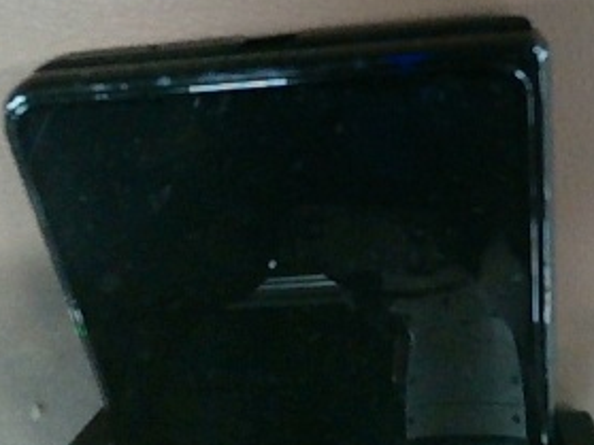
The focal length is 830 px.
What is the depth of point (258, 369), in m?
0.129
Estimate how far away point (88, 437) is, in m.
0.137
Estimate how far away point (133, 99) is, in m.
0.109
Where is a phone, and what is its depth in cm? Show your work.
Position in the image: (297, 222)
Endpoints: (83, 339), (549, 331)
Size in the image = √((549 − 83)² + (339 − 331)²) = 466 px
Actual size ≈ 7.2 cm
Depth = focal length × actual size ÷ size in the image = 830 × 7.2 ÷ 466 = 12.8 cm
